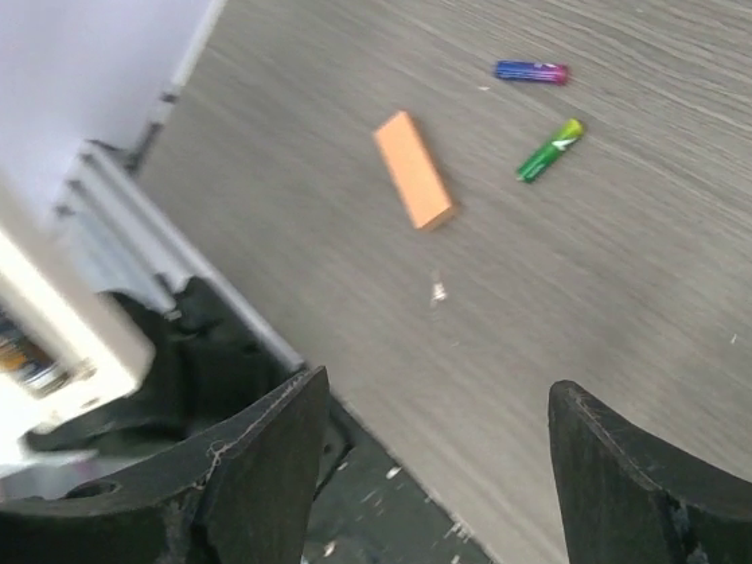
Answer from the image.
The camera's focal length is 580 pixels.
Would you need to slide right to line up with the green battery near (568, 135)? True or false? True.
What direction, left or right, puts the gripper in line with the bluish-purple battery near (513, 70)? Right.
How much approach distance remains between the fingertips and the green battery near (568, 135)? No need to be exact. 0.20 m.
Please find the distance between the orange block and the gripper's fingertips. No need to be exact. 0.24 m.
